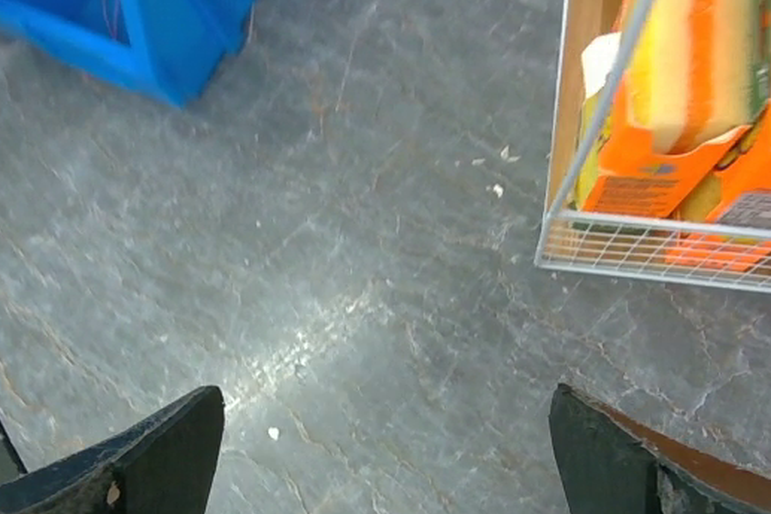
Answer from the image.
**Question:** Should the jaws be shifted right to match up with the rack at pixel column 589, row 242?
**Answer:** Yes.

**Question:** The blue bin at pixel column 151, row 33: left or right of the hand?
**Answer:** Left.

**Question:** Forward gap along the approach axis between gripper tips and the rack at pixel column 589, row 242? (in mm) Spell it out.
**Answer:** One hundred fifty-three millimetres.

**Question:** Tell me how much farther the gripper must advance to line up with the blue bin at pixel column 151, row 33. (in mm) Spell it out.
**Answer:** Two hundred sixty-seven millimetres.

